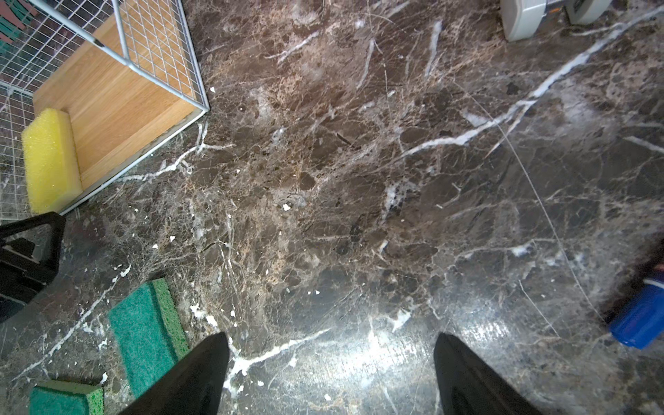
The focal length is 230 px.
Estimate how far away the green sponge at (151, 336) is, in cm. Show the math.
Actual size ≈ 7.4 cm
Opposite edges: (119, 347), (181, 326)
Size in pixels = √((181 − 119)² + (347 − 326)²) = 65 px
Distance from the camera = focal length × actual size ÷ size in pixels = 230 × 7.4 ÷ 65 = 26.2 cm
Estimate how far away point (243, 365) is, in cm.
23.0
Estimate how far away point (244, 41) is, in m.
0.25
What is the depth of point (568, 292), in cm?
15.5
